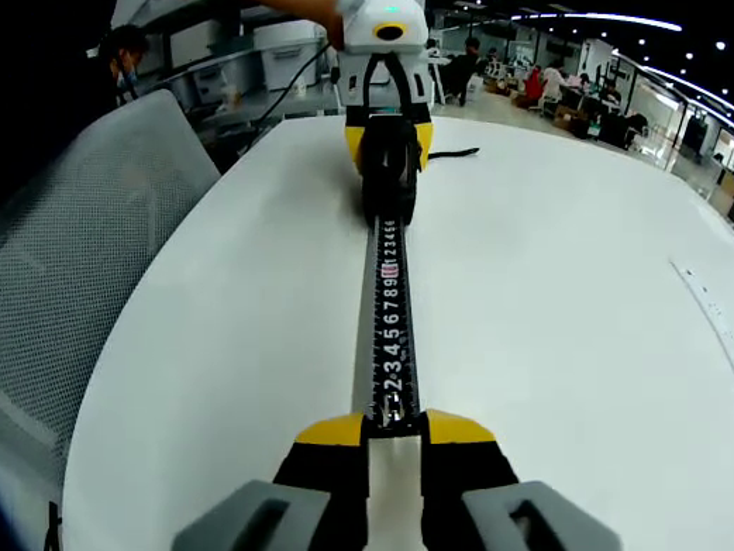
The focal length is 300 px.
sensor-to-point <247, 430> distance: 137 mm
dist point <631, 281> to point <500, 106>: 4717 mm
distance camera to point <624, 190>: 344 mm
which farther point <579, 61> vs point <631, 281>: point <579, 61>
